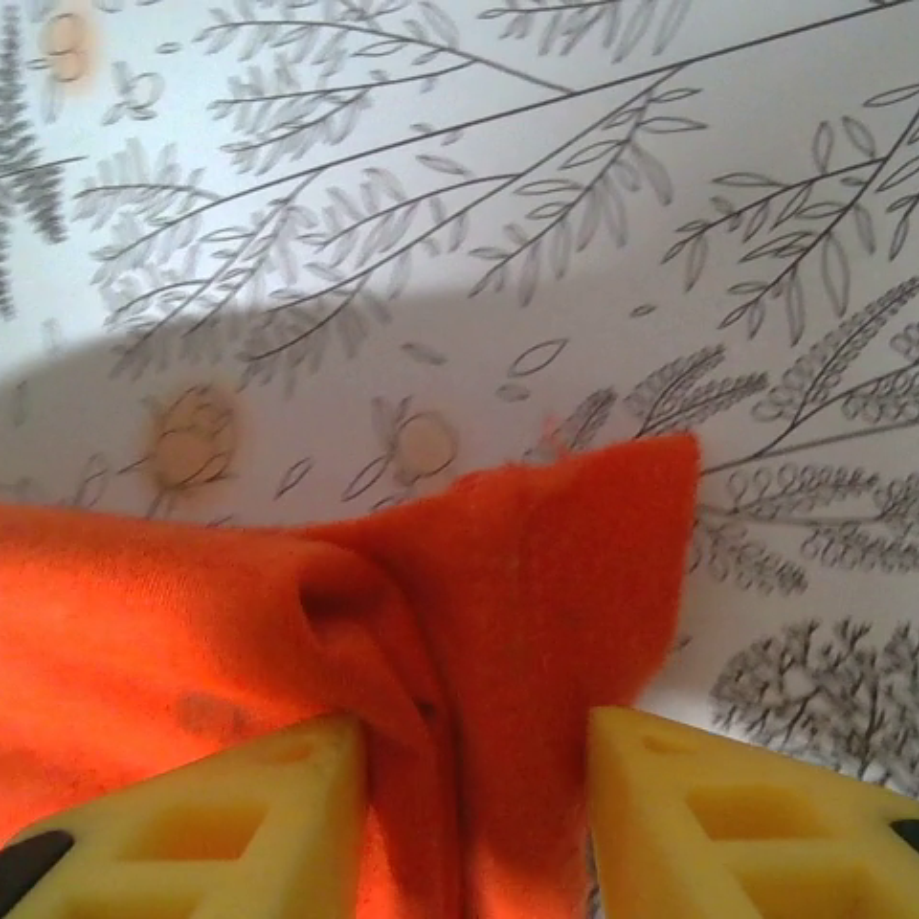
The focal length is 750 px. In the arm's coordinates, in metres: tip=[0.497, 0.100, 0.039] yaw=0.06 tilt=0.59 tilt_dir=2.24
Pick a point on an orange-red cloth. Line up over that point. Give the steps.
Orange-red cloth: at (48, 659)
Where the gripper would land: (488, 734)
Offset right in the image ≈ -0.065 m
Offset up in the image ≈ 0.008 m
Image right, in the arm's axes = (cos(yaw), sin(yaw)) = (cos(0.06), sin(0.06)) = (0.998, 0.060)
Image up, in the arm's axes = (-sin(yaw), cos(yaw)) = (-0.060, 0.998)
Move = offset right × image right + offset up × image up = -0.065 × (0.998, 0.060) + 0.008 × (-0.060, 0.998) = (-0.065, 0.004) m
Target = tip + move = (0.497, 0.100) + (-0.065, 0.004) = (0.432, 0.104) m
Distance to move = √((-0.065)² + 0.004²) = 0.065 m
Lined up already (within 0.02 m)? 0.065 ≥ 0.02, so no
